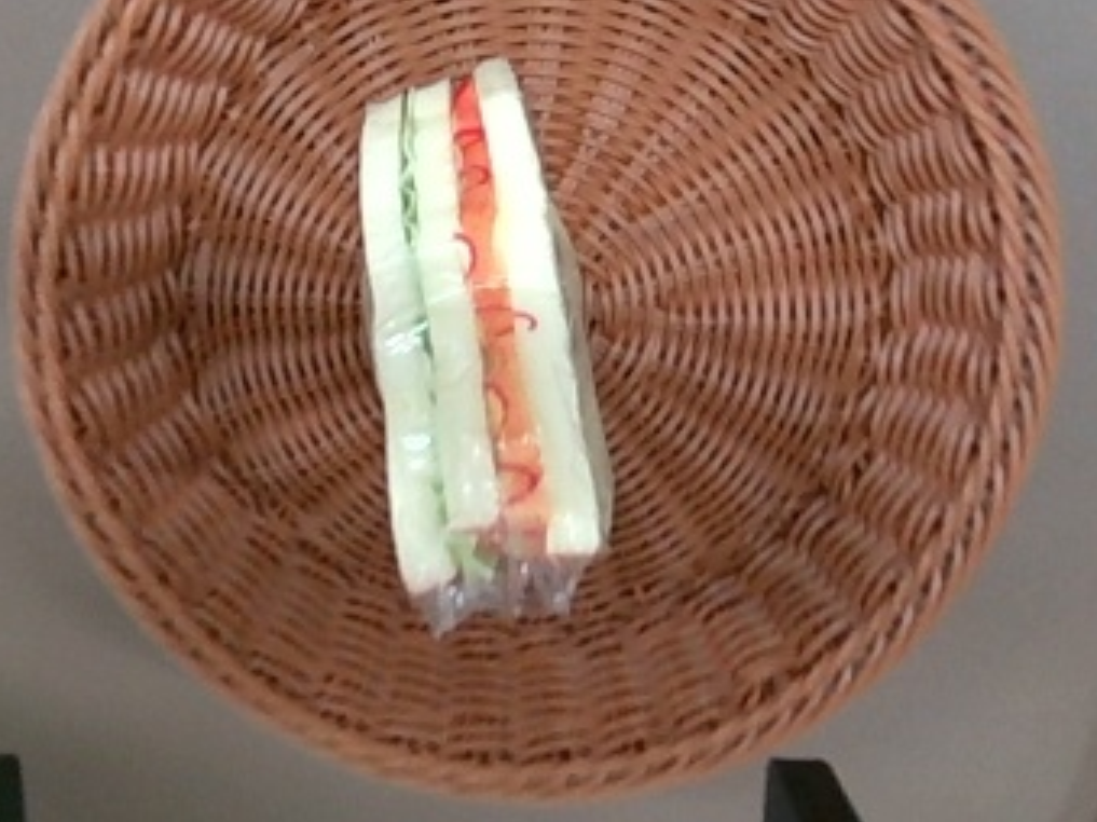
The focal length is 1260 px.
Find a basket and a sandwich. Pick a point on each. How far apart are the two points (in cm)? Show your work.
Basket: pixel (817, 37), depth ≈ 36.4 cm
Sandwich: pixel (483, 347), depth ≈ 30.5 cm
Offset across the image ≈ 13.3 cm
Depth offset = 36.4 - 30.5 = 5.9 cm
Straight-line distance = √(offset across the image² + depth offset²) = √(13.3² + 5.9²) = 14.5 cm
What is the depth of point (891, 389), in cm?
38.6
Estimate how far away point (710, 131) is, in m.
0.376
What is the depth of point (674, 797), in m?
0.442
